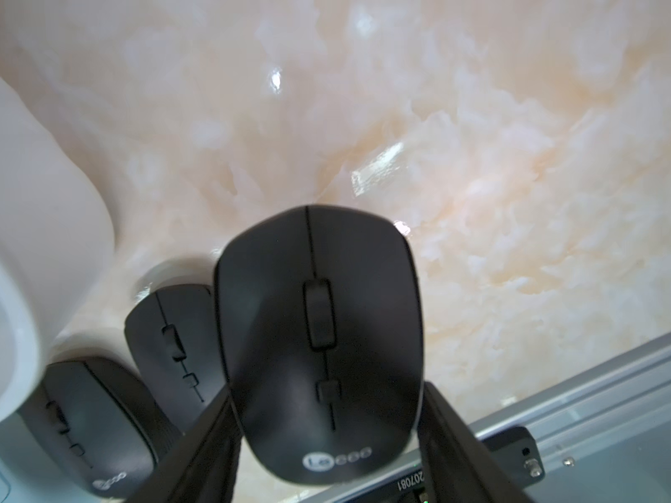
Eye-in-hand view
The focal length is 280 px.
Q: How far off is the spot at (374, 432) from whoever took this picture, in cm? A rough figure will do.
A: roughly 8 cm
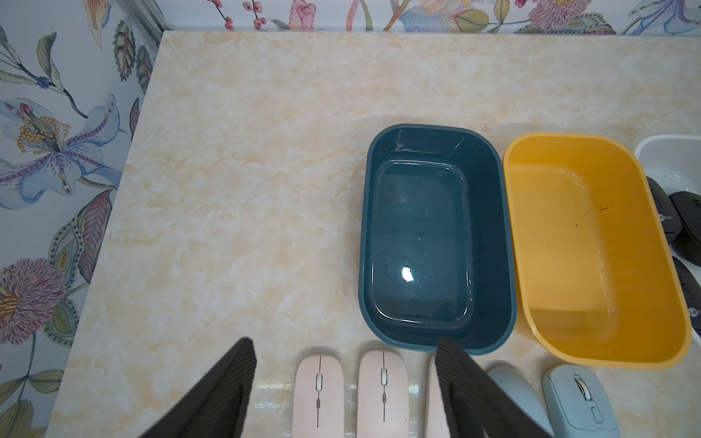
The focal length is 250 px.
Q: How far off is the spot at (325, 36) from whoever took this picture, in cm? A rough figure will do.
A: roughly 44 cm
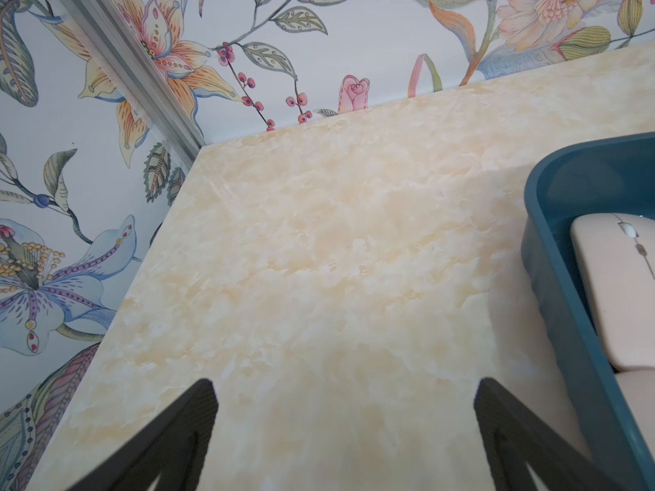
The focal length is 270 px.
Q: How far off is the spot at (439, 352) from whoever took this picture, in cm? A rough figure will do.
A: roughly 18 cm
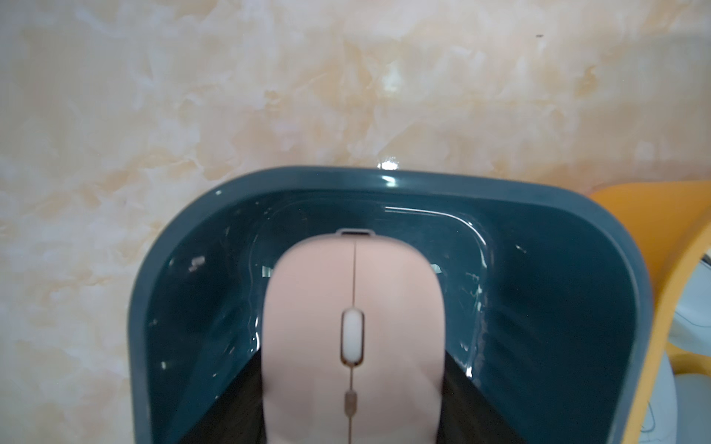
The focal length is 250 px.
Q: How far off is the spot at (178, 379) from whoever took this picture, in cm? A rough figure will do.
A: roughly 9 cm
